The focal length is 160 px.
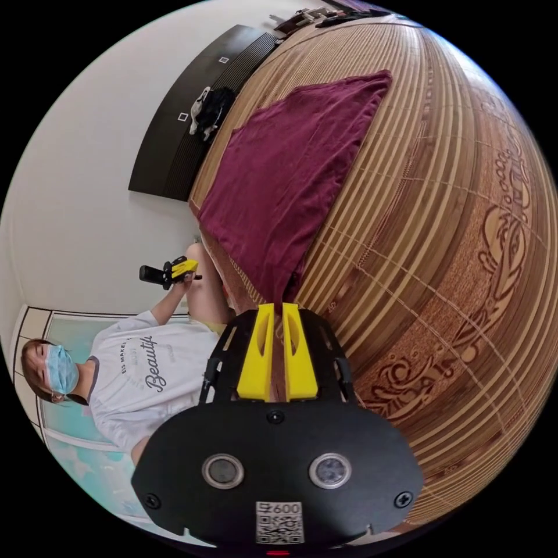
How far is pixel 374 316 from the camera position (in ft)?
0.42

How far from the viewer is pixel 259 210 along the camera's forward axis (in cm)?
30.8

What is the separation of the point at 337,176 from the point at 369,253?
0.344ft

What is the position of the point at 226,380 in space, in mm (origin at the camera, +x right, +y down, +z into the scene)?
(-22, 41, 62)

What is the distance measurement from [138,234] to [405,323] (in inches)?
78.21

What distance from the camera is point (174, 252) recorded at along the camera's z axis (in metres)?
1.64

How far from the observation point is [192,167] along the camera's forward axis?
1144mm

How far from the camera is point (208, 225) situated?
1.806 feet

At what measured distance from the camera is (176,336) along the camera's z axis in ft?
1.81

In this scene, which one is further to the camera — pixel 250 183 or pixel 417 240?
pixel 250 183

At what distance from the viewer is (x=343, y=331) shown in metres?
0.15

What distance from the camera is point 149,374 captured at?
36.6cm

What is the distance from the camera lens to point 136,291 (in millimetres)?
1507

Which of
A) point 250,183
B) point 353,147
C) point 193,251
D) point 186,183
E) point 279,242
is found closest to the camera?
point 353,147

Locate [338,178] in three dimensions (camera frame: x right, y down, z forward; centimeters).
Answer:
(7.4, -12.9, 16.6)

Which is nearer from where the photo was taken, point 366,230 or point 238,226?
point 366,230

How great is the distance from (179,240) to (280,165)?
1.78m

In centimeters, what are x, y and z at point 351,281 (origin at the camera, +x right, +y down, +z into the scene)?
(7.6, -0.5, 15.8)

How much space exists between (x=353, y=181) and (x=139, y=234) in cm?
190.6

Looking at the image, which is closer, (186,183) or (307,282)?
(307,282)

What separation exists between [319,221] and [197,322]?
0.73 meters

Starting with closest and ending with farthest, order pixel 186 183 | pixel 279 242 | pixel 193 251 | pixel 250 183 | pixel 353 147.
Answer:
pixel 353 147
pixel 279 242
pixel 250 183
pixel 193 251
pixel 186 183
